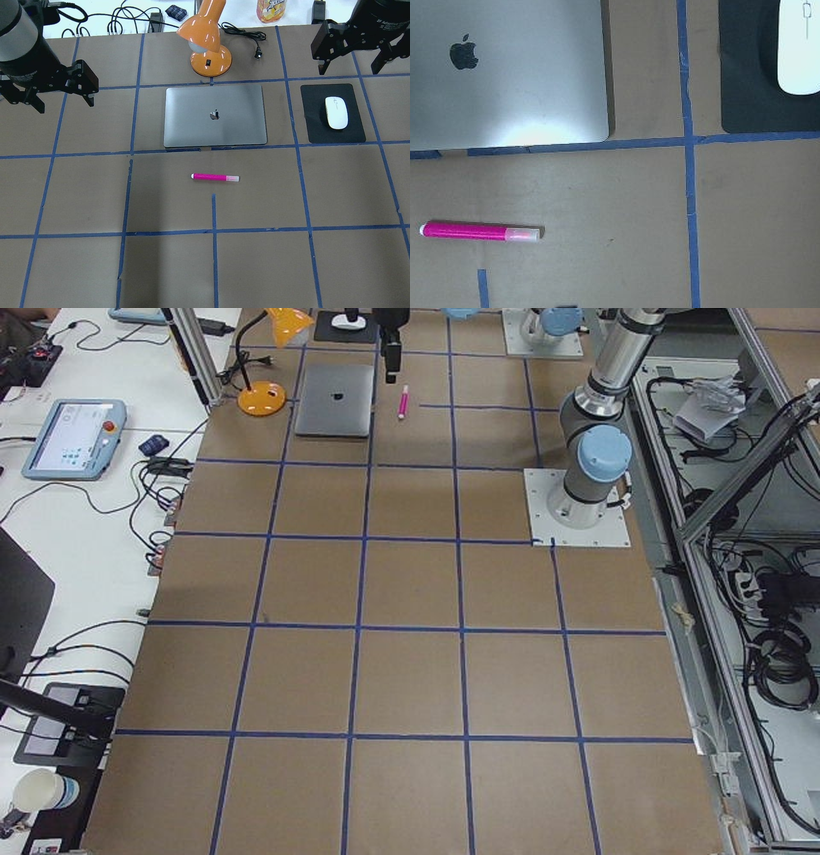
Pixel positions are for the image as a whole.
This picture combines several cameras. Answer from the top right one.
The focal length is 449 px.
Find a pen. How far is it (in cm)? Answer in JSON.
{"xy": [479, 232], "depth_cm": 51.0}
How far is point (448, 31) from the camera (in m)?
0.49
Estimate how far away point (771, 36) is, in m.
0.49
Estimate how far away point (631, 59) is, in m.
0.50
